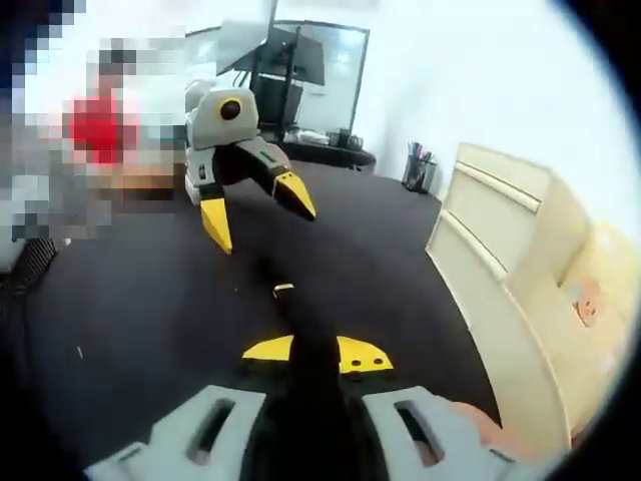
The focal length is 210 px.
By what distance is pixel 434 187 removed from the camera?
0.572 m

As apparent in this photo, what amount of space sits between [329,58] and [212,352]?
2.752 meters

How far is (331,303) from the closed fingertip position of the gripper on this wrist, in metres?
0.030

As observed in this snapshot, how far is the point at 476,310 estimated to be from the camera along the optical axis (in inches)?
5.39

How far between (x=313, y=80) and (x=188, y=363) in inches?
53.66

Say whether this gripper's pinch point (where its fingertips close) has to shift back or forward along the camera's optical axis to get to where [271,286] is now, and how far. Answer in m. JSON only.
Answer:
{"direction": "forward", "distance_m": 0.035}

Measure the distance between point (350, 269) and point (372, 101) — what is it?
1.708 meters

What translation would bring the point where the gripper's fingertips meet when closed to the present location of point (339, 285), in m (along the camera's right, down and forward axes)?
(0.006, -0.017, 0.048)

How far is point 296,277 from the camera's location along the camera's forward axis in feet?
0.581

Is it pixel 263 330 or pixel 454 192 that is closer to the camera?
pixel 263 330

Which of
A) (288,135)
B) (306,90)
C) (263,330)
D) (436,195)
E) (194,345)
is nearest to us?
(194,345)

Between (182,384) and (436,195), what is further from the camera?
(436,195)

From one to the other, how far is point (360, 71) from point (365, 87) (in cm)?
43.7

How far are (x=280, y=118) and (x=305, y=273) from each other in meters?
1.044

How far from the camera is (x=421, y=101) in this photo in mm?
633

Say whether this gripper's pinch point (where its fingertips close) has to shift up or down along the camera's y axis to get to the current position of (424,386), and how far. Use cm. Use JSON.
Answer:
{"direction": "down", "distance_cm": 3.7}

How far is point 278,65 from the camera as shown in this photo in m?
0.796

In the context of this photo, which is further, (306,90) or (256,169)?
(306,90)

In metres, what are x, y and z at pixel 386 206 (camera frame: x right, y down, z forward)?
(0.126, -0.061, 0.378)

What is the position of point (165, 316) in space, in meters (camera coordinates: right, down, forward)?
(-0.106, 0.053, 0.113)

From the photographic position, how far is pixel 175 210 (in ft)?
0.804

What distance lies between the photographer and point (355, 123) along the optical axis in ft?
6.833

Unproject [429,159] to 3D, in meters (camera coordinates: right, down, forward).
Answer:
(0.323, -0.232, 0.527)

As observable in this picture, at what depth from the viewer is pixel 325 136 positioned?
129.3cm

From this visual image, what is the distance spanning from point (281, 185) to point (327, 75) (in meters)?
2.529

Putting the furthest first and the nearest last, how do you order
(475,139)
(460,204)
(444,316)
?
(475,139), (460,204), (444,316)

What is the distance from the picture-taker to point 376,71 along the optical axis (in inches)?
51.39
